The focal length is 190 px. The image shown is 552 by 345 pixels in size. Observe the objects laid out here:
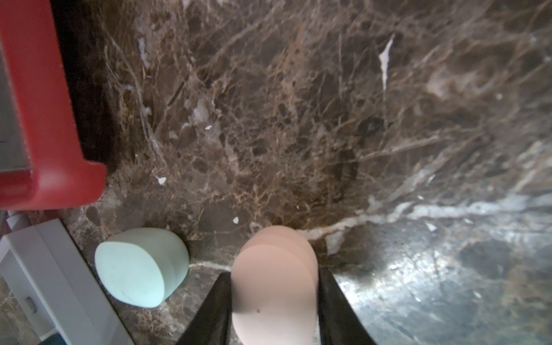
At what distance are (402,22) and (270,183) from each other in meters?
0.08

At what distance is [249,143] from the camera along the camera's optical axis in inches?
4.03

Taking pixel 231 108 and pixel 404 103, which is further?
pixel 231 108

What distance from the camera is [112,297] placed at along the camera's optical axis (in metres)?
0.17

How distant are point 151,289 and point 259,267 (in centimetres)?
7.5

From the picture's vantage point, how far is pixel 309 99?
89 millimetres

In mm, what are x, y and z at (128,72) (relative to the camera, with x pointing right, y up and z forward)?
(-91, 57, 119)

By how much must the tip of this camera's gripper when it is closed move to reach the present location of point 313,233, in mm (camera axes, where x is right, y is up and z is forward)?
(19, 21, 5)

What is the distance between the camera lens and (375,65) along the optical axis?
7.8 cm

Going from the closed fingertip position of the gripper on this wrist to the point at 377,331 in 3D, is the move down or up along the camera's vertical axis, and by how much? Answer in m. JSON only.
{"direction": "down", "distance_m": 0.026}

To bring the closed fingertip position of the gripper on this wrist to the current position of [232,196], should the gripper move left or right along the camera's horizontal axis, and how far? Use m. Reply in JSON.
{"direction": "left", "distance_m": 0.026}

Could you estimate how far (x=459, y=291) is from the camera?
84 millimetres

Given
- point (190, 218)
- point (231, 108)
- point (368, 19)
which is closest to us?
point (368, 19)

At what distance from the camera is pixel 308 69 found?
87 mm

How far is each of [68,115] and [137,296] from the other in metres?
0.10

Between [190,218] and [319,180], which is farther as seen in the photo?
[190,218]

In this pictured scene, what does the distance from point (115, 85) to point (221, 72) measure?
0.08 m

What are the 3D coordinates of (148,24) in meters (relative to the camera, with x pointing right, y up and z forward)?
(-0.072, 0.078, 0.109)

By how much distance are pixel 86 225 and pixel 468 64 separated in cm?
26.2

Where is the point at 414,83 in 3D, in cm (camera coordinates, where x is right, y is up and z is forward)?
(5.5, 3.2, 7.6)

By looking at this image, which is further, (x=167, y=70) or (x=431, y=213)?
(x=167, y=70)

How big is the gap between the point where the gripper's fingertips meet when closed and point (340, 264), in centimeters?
3.3

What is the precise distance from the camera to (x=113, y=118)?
0.13 meters

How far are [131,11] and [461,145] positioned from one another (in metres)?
0.18

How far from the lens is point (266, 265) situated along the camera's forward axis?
82 millimetres

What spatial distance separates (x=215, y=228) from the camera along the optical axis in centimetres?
12.0

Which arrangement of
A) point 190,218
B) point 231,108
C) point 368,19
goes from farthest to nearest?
point 190,218 → point 231,108 → point 368,19
